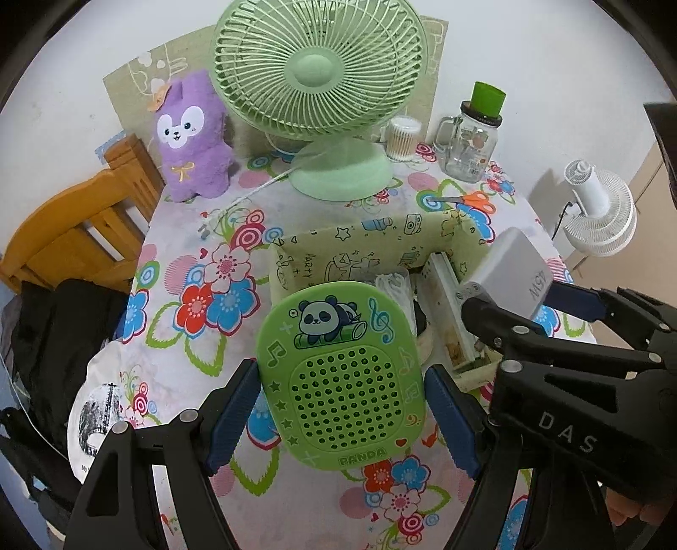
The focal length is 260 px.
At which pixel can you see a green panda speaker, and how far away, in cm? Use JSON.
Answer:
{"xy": [343, 372], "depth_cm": 11.2}

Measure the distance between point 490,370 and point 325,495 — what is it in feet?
0.636

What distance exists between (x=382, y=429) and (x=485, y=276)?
9.1 centimetres

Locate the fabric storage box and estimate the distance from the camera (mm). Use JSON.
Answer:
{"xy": [360, 241], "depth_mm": 232}

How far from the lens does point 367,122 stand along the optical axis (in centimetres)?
24.9

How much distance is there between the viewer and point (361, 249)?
0.240 meters

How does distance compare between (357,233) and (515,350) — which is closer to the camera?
(515,350)

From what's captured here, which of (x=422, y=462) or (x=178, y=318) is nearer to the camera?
(x=422, y=462)

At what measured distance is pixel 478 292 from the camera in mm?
119

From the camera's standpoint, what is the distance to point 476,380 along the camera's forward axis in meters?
0.160

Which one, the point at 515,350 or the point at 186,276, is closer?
the point at 515,350

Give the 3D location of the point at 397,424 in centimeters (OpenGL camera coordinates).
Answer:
(2.7, -6.0, -10.9)

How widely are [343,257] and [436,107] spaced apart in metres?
0.418

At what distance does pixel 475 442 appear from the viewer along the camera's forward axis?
0.064 meters

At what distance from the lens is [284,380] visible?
111 mm

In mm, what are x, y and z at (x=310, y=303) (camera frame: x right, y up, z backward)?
(-14, -4, -114)

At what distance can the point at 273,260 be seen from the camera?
0.207 metres

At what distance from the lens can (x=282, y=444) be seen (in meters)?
0.226

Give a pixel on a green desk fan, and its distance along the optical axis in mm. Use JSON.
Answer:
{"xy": [322, 85], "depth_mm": 179}

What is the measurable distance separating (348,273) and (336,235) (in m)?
0.056

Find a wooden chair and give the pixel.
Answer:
(76,237)
